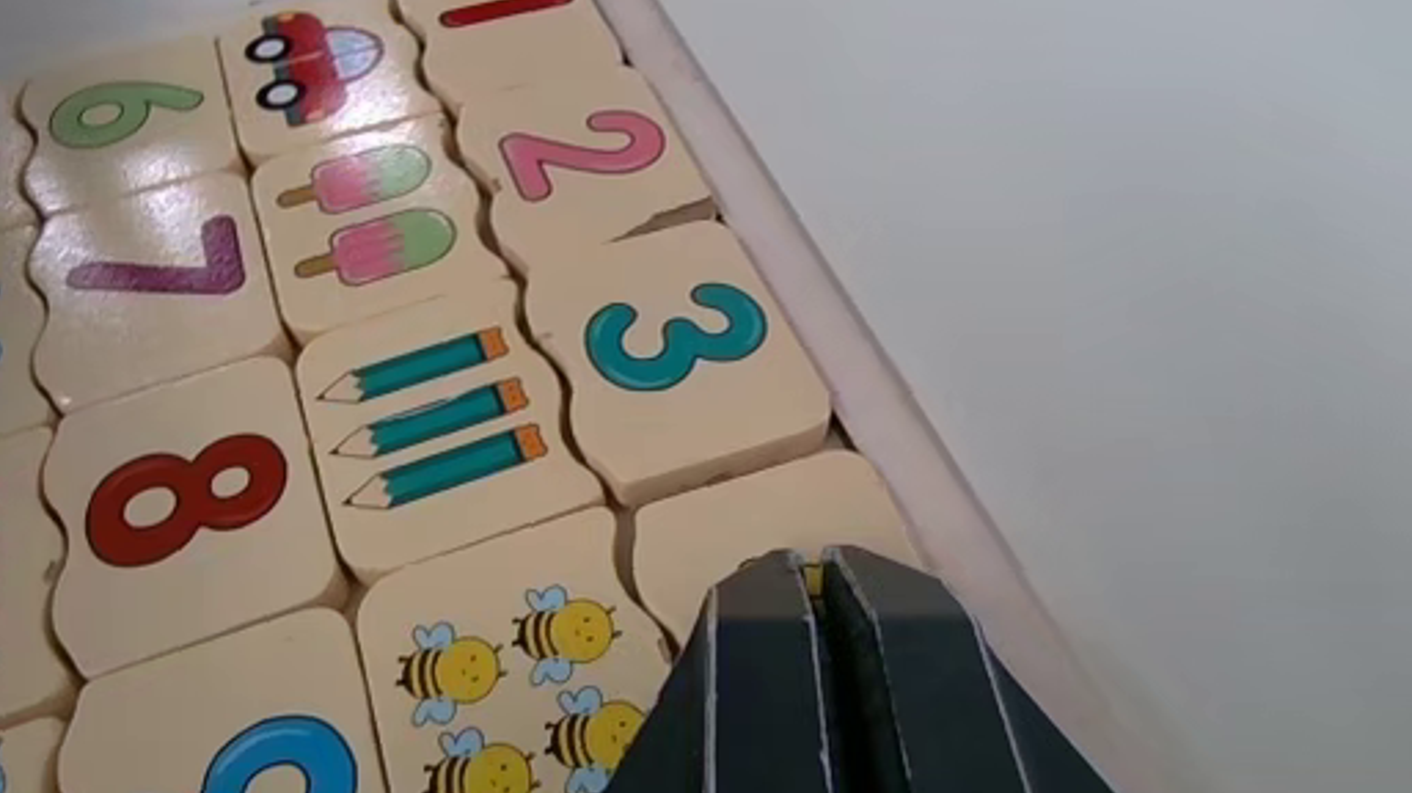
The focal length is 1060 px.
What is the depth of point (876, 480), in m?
0.113
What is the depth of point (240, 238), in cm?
13.7
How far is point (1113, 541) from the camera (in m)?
0.113
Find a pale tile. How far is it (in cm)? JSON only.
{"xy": [750, 519], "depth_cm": 11.0}
